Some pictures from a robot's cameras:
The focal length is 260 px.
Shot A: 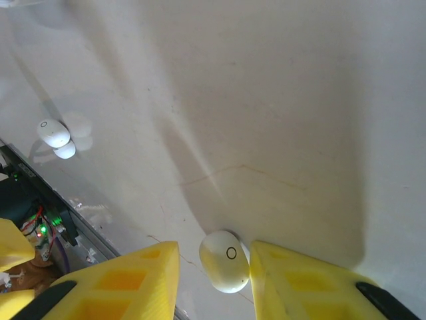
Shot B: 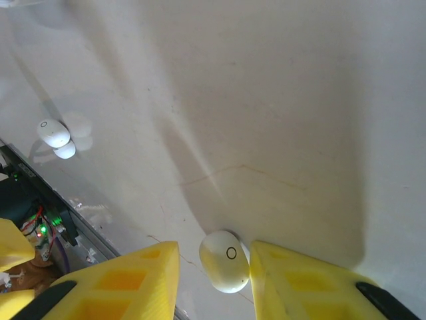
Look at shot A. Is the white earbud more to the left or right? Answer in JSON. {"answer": "left"}
